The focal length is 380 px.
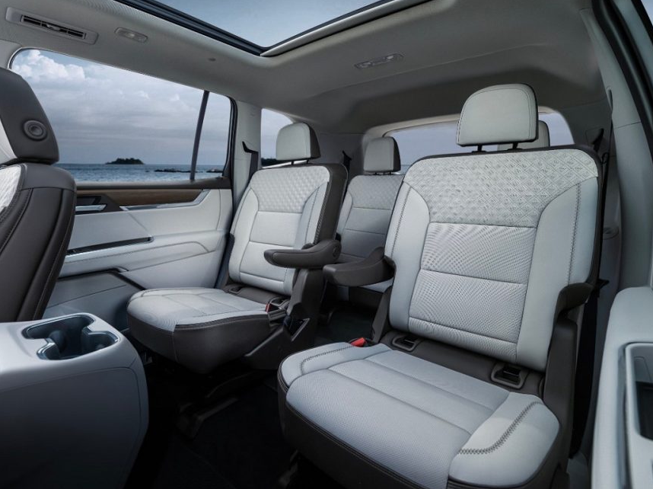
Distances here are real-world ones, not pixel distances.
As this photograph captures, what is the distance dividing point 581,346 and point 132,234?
8.72 feet

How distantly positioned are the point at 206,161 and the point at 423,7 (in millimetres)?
1984

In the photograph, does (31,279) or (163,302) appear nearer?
(31,279)

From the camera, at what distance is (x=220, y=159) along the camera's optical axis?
338 centimetres

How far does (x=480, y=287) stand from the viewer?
1481 mm

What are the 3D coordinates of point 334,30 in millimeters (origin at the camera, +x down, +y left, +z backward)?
(-1435, -50, -2572)

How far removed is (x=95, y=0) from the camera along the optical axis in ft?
6.59

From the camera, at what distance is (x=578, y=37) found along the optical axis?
246cm

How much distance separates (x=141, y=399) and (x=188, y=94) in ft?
8.72

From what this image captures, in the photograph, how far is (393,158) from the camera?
3647mm

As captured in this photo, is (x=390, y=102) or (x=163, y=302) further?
(x=390, y=102)

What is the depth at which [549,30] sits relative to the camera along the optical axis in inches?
96.1

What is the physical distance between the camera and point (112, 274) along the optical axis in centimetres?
245

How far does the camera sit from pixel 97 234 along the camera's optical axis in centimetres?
242

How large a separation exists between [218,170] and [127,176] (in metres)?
0.78

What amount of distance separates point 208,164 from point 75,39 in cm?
122

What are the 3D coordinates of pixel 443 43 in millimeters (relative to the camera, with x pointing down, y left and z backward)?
(-1382, -802, -2657)

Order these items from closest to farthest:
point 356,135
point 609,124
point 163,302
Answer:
point 163,302 < point 609,124 < point 356,135

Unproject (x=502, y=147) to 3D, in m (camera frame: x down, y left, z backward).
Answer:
(-0.60, -1.08, -2.37)

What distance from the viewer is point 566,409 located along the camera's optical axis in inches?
48.0

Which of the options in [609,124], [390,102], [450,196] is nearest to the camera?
[450,196]

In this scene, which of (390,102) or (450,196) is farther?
(390,102)

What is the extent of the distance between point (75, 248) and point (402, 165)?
9.26 feet
